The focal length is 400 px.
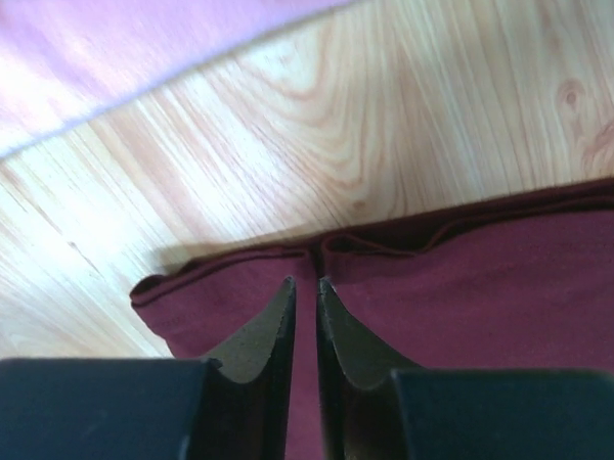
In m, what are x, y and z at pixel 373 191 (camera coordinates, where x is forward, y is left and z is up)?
(0.146, -0.024, 0.014)

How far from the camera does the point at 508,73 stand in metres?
0.119

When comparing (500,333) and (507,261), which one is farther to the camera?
(500,333)

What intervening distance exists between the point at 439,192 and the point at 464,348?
8.3cm

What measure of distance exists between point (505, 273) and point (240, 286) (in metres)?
0.107

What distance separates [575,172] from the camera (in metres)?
0.133

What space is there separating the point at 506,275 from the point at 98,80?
0.496ft

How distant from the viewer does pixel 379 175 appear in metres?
0.142

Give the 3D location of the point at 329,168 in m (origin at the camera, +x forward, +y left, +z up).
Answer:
(0.143, -0.008, 0.022)

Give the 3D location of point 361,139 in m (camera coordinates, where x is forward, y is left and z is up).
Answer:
(0.136, -0.019, 0.031)

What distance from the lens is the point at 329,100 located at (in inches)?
5.10

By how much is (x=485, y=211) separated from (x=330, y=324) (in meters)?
0.080

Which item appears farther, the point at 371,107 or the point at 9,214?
the point at 9,214

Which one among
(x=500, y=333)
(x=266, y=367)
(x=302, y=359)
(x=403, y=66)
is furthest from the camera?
(x=302, y=359)

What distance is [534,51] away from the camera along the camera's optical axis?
115 millimetres

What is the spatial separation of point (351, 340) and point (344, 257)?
6.7 cm

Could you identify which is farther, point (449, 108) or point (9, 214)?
point (9, 214)

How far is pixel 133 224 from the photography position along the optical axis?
0.548 ft

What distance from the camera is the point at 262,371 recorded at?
70 millimetres

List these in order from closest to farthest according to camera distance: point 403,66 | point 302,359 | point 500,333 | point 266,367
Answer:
point 266,367, point 403,66, point 500,333, point 302,359

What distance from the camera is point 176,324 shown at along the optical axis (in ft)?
0.604

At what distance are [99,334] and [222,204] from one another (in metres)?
0.117

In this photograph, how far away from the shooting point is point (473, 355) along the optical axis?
0.607ft
